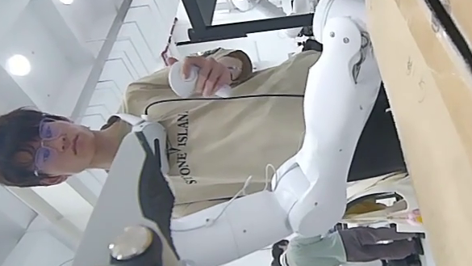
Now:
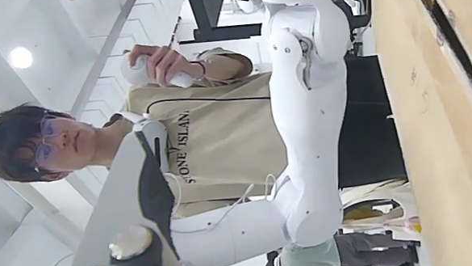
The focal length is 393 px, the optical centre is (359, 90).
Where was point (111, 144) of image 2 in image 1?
[110, 146]
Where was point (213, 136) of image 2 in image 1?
[213, 135]
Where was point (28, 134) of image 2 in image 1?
[27, 138]
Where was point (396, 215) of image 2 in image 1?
[400, 208]
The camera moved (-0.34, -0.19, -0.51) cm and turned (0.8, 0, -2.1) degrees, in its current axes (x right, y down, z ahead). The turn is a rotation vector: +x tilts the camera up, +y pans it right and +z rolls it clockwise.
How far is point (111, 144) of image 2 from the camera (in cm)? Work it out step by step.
Match in image 1: (110, 146)
Lens distortion: small
Without the rotation = (110, 146) rotated by (-0.8, 0, 2.1) degrees = (108, 142)
Parallax in x = 108 - 111 = -3 px, too small to triangulate
Depth by eye: about 96.8 cm
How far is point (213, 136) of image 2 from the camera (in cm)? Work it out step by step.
Match in image 1: (213, 135)
Lens distortion: small
Without the rotation = (213, 135) rotated by (-0.8, 0, 2.1) degrees = (211, 135)
Parallax in x = 211 - 213 = -2 px, too small to triangulate
Depth by eye: about 93.2 cm
